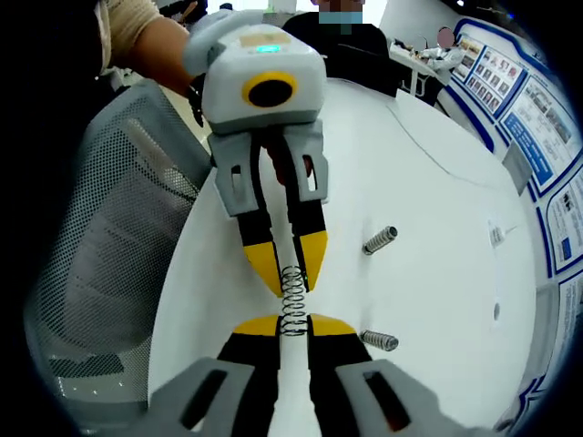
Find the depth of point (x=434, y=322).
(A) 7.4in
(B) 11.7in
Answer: A
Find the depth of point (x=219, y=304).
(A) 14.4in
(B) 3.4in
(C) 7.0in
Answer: C
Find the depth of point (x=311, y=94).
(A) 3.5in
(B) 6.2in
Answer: A
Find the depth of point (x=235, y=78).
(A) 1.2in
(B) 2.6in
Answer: B
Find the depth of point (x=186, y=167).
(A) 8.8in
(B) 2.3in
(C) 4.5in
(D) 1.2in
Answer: A
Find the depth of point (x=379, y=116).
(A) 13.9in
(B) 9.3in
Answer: A
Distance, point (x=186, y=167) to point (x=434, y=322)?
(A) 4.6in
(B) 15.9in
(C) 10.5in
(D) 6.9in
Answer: B
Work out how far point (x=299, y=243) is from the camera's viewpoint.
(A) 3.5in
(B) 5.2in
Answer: B
